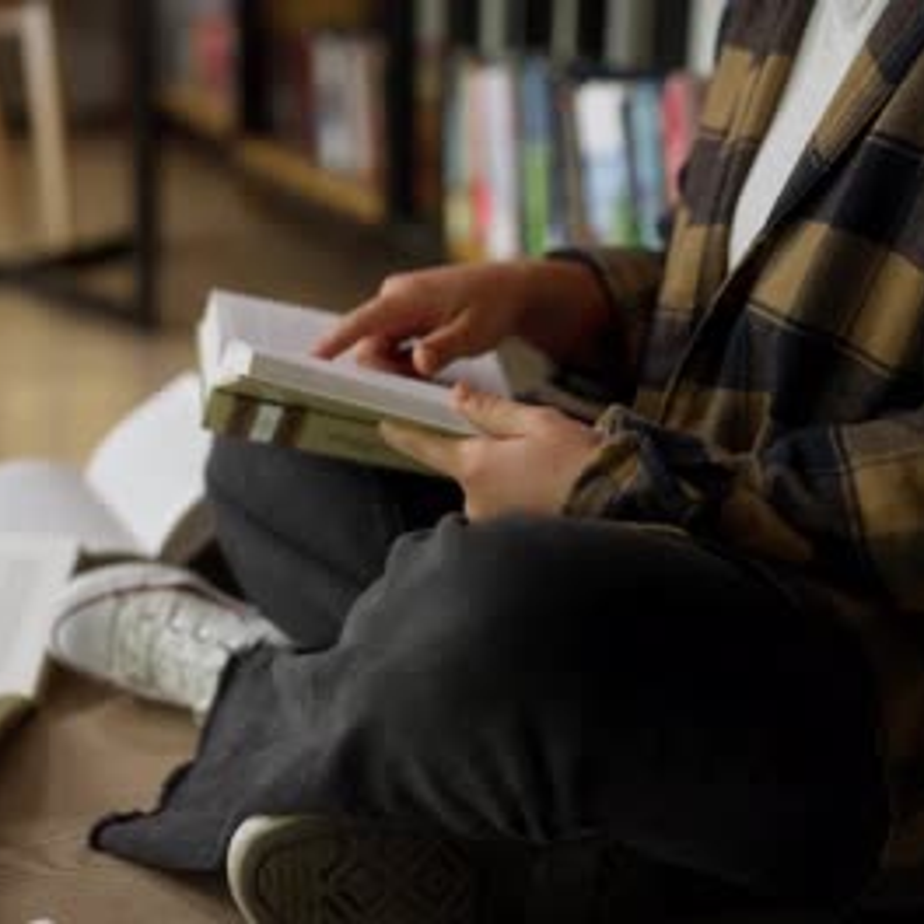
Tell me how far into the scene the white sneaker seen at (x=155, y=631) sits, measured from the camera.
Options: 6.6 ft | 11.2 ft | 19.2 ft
6.6 ft
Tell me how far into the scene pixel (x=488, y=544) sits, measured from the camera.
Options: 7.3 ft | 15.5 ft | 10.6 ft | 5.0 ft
5.0 ft
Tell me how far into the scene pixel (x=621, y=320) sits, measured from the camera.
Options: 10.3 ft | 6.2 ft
6.2 ft
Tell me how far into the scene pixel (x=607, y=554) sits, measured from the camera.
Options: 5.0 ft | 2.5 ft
5.0 ft
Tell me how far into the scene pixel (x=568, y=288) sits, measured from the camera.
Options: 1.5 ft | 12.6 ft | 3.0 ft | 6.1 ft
6.1 ft
